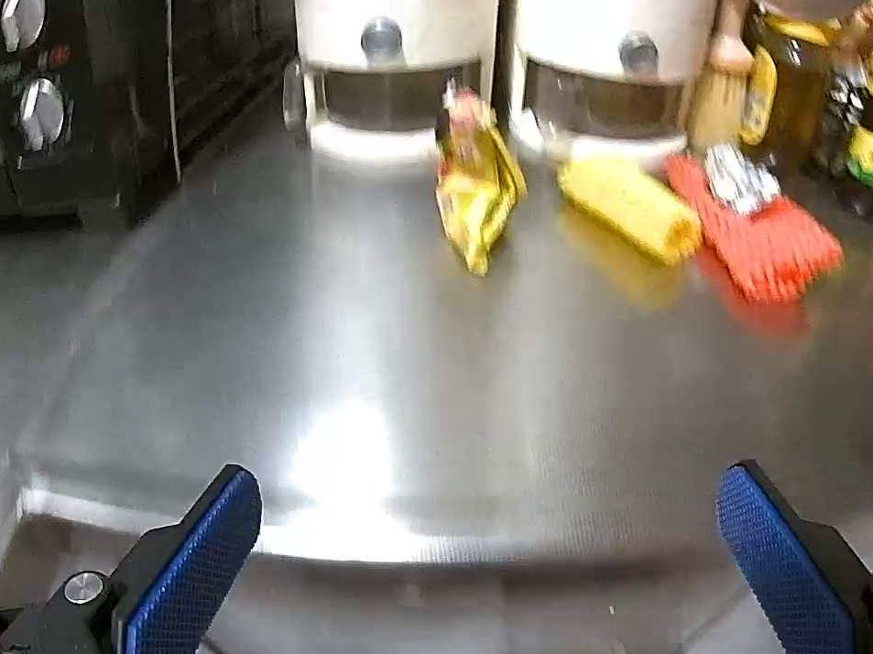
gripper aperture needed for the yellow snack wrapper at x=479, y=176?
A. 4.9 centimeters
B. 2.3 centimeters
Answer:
A
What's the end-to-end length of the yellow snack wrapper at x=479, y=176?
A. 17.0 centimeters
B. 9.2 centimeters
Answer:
B
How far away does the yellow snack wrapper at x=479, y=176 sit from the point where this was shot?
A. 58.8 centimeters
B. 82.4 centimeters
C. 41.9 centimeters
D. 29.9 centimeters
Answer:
D
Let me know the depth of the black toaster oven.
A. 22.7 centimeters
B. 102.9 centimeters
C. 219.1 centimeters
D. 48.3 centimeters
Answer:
A
